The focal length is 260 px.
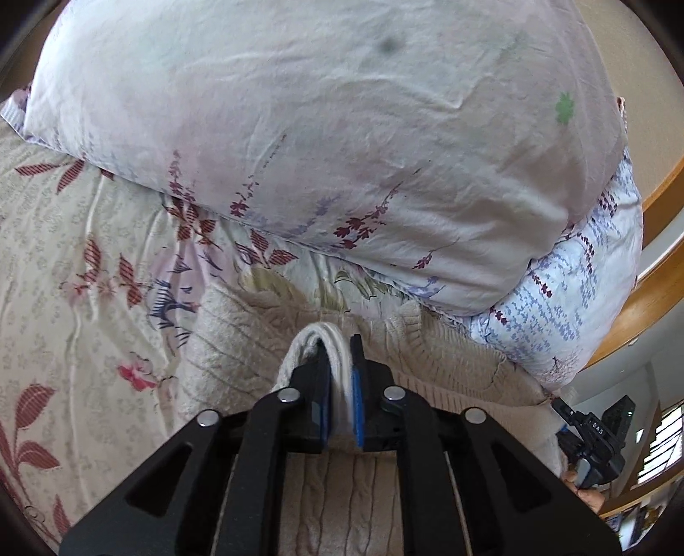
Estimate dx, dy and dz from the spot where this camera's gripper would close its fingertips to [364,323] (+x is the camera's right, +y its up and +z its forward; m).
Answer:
(0.017, 0.005, 0.049)

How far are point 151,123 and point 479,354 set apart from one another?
349 mm

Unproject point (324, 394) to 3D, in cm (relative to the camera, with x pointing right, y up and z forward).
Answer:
(-0.5, -3.7, 8.0)

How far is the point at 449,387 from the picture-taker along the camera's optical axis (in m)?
0.205

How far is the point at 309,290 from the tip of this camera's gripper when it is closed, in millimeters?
54

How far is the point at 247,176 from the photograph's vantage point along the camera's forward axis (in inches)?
4.35

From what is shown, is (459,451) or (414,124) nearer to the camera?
(459,451)

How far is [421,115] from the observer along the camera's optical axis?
0.089m

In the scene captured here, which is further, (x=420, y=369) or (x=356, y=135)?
(x=420, y=369)

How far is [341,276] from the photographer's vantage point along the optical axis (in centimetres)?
19.6

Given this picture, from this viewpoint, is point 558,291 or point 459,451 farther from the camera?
point 558,291

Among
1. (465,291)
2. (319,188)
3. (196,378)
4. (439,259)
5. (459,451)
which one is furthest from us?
(465,291)

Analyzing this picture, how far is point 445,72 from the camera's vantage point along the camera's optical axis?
75 mm

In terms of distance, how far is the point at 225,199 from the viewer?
0.414ft

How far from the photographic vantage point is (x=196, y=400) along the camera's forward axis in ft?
0.272

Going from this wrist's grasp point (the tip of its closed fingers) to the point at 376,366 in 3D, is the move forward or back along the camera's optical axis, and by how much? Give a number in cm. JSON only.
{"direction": "back", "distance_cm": 3.5}

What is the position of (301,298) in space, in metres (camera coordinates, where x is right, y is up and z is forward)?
(-0.025, -0.012, 0.165)

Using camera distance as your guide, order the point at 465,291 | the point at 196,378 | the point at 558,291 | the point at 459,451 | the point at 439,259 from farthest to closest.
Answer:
the point at 558,291 → the point at 465,291 → the point at 439,259 → the point at 196,378 → the point at 459,451

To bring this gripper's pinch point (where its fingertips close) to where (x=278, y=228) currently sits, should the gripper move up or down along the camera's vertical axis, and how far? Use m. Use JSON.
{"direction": "up", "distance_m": 0.066}

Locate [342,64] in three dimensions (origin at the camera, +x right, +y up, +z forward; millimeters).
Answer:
(1, 79, 73)

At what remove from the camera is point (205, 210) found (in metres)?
0.148

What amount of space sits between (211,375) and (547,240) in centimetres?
29.3

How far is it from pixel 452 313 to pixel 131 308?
0.270 m

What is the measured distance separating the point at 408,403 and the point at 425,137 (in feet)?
0.338

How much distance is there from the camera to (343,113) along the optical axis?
0.289ft

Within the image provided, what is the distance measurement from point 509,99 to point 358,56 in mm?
74

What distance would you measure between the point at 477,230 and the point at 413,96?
10.0 cm
